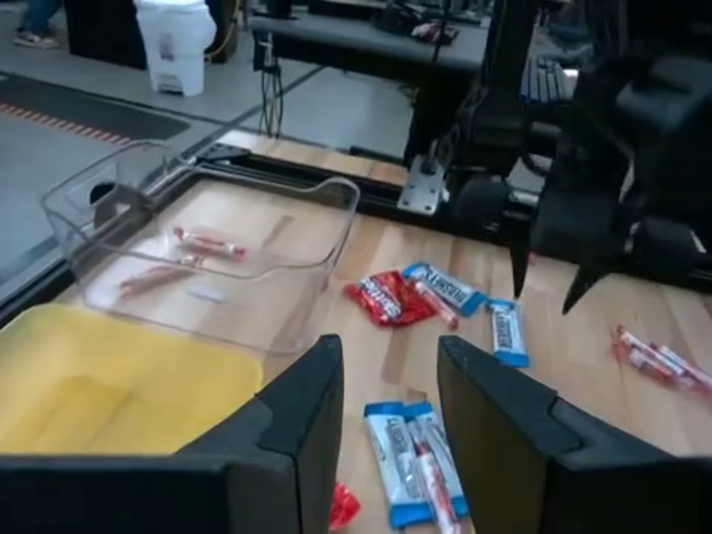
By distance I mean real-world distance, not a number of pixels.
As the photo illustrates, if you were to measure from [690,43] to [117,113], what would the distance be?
348.8 cm

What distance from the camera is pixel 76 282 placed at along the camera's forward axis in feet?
1.534

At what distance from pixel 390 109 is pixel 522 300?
11.264 ft

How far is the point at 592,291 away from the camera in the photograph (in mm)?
574

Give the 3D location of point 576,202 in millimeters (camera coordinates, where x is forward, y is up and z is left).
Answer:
(345, 46, -157)

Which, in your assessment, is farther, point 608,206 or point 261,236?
point 261,236

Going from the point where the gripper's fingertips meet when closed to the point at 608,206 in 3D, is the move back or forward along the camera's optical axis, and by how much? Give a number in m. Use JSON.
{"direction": "forward", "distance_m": 0.226}

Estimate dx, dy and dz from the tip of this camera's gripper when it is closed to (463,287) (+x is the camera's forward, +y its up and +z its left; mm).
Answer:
(416, -2, -109)

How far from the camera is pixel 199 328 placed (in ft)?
1.456

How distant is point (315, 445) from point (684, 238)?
0.403 m

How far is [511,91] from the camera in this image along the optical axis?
53.2cm

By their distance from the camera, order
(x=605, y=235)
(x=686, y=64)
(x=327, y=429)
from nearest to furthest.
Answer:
1. (x=327, y=429)
2. (x=686, y=64)
3. (x=605, y=235)

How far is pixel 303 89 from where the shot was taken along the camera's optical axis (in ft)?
12.704

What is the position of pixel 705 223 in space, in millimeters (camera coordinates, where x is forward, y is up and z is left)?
(660, 60, -478)

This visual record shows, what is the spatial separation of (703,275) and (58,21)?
5.172 m

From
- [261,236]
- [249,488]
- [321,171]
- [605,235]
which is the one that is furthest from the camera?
[321,171]

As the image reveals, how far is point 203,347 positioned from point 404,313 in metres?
0.216

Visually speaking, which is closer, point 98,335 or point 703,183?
point 703,183

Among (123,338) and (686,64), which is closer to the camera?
(686,64)

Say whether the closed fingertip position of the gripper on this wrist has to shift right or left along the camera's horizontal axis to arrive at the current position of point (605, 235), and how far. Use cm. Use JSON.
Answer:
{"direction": "right", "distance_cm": 16.3}

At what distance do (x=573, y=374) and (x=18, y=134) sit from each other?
127.76 inches

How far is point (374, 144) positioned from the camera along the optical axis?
10.232 ft

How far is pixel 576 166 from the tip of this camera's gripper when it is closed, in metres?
0.309

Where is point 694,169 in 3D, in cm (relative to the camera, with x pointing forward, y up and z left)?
(28.9, 5.8, -20.3)

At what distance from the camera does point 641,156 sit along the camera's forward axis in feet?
0.982

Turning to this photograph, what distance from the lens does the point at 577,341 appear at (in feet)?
1.629

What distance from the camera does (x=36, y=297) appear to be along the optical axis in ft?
1.401
